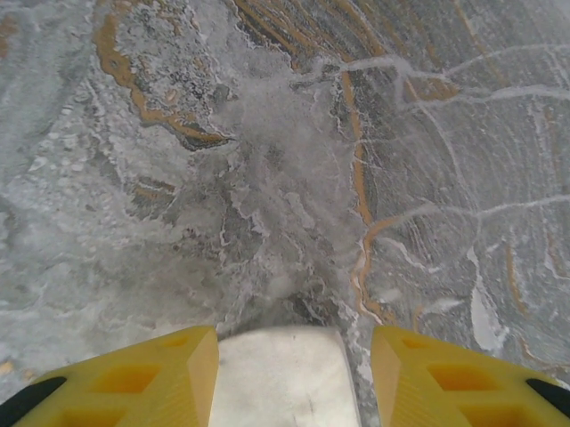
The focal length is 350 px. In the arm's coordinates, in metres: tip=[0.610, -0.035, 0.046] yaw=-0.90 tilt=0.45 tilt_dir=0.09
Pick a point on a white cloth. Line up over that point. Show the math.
White cloth: pixel (283, 377)
Where the gripper would land: (278, 318)
Error right in the picture ≈ 0.002 m
Error up in the picture ≈ -0.020 m
Picture right, in the arm's axes = (cos(yaw), sin(yaw)) = (cos(-0.90), sin(-0.90)) = (0.622, -0.783)
Picture up, in the arm's axes = (-sin(yaw), cos(yaw)) = (0.783, 0.622)
Move = error right × picture right + error up × picture up = 0.002 × (0.622, -0.783) + (-0.020) × (0.783, 0.622) = (-0.014, -0.014) m
Goal = tip + move = (0.610, -0.035) + (-0.014, -0.014) = (0.596, -0.049) m
Length of the move = √((-0.014)² + (-0.014)²) = 0.01980 m
Lined up before the move (within 0.02 m)? 0.01980 < 0.02, so yes
